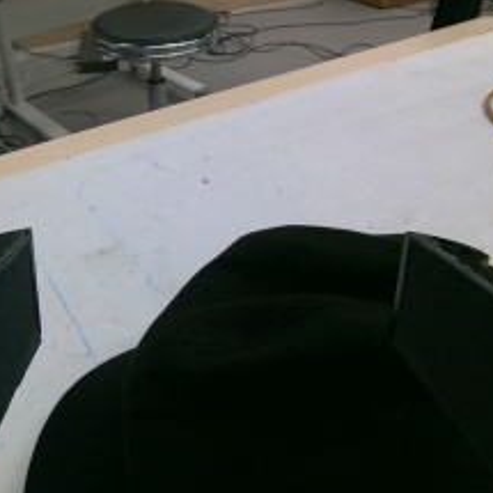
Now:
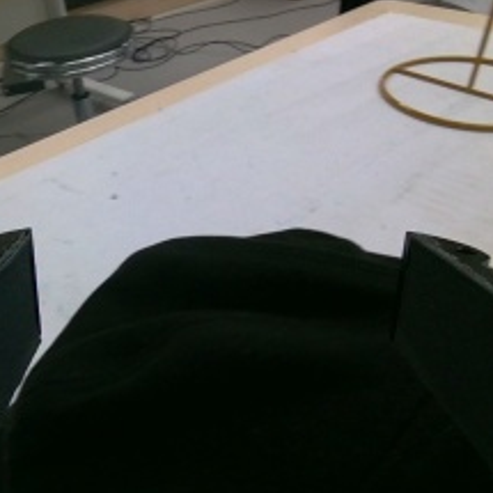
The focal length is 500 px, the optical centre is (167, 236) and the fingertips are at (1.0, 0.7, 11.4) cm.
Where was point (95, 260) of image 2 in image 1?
[184, 238]
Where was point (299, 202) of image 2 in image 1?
[393, 211]
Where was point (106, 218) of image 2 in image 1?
[198, 200]
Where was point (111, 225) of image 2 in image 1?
[202, 207]
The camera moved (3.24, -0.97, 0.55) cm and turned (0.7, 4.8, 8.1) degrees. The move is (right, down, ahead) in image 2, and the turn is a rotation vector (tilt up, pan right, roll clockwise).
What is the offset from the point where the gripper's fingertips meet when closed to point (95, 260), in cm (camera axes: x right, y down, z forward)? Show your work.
Same point in image 1: (184, 238)
Lens distortion: small
Without the rotation = (184, 238) rotated by (-0.7, -4.8, -8.1) degrees = (143, 245)
Parallax in x = 143 - 95 = 48 px
Pixels from centre = 143 - 167 = -24 px
Depth = (focal length * move right - pixels from centre * move ahead) / parallax = (500 * 3.24 - (-24) * 0.55) / 48 = (1620 - (-13.2)) / 48 = 1633.2 / 48 = 34.0 cm
Right of the camera = (x - centre x) * depth / focal length = (95 - 167) * 34.0 / 500 = -4.9 cm
Down from the camera = (y - centre y) * depth / focal length = (260 - 236) * 34.0 / 500 = 1.6 cm
From the fingertips = (right, down, depth) - fingertips = (-4.9, 1.6, 34.0) - (1.0, 0.7, 11.4) = (-5.9, 0.9, 22.6) cm
Between the fingers? no
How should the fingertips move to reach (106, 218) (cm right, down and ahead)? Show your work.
Same point in image 1: (198, 200)
Lens distortion: small
Without the rotation = (198, 200) rotated by (-0.7, -4.8, -8.1) degrees = (151, 205)
Parallax in x = 151 - 106 = 45 px
Pixels from centre = 151 - 167 = -16 px
Depth = (focal length * move right - pixels from centre * move ahead) / parallax = (500 * 3.24 - (-16) * 0.55) / 45 = (1620 - (-8.8)) / 45 = 1628.8 / 45 = 36.2 cm
Right of the camera = (x - centre x) * depth / focal length = (106 - 167) * 36.2 / 500 = -4.4 cm
Down from the camera = (y - centre y) * depth / focal length = (218 - 236) * 36.2 / 500 = -1.3 cm
From the fingertips = (right, down, depth) - fingertips = (-4.4, -1.3, 36.2) - (1.0, 0.7, 11.4) = (-5.4, -2.0, 24.8) cm
Between the fingers? no
